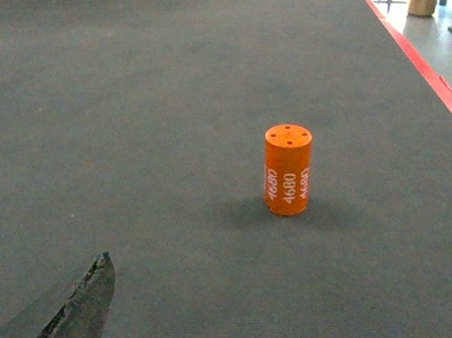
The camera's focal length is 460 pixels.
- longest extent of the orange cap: 8.9 cm
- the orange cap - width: 4.3 cm
